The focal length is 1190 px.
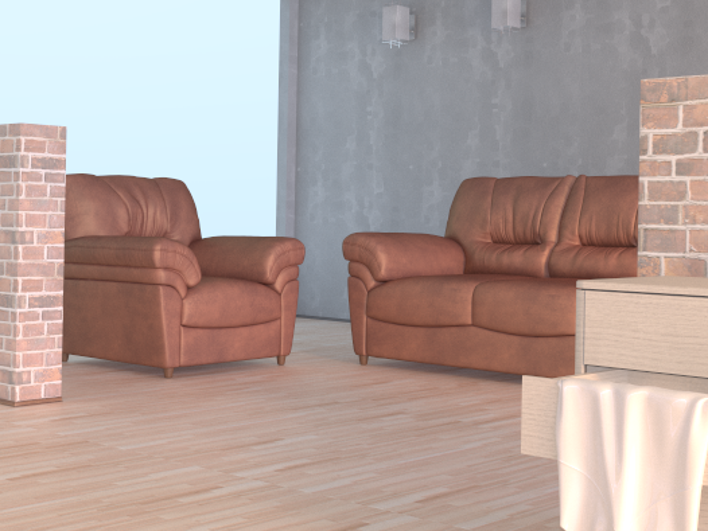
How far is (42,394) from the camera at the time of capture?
4563 millimetres

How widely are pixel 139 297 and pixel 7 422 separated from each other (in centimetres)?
126

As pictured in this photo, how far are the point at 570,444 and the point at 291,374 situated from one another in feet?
11.6

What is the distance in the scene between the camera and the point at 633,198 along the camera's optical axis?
5684 mm

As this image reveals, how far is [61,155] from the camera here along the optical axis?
4.57 m

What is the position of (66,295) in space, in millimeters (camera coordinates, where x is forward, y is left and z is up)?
(5686, 1361, -138)

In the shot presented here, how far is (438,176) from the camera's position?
7.75m

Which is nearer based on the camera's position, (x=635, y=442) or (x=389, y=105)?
(x=635, y=442)

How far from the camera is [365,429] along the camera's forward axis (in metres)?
4.13

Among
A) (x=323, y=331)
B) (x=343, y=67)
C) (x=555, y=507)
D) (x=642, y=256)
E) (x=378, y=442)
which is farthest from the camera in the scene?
(x=343, y=67)

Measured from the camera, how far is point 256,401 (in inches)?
185

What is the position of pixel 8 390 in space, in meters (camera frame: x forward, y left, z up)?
(4.51, 1.29, -0.47)

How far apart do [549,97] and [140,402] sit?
11.7ft

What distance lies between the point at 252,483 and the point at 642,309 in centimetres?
143

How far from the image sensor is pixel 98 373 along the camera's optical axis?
5456mm

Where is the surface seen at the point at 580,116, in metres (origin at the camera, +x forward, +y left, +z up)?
(7.02, -1.34, 0.89)

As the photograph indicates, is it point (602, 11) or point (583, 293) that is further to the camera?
point (602, 11)

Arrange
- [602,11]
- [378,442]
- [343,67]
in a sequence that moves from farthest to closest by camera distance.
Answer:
1. [343,67]
2. [602,11]
3. [378,442]

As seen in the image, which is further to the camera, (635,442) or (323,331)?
(323,331)

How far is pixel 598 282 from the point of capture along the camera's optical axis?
228 centimetres

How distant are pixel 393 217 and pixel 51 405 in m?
3.85

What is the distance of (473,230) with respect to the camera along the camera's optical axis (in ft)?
20.6

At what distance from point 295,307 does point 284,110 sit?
3024mm
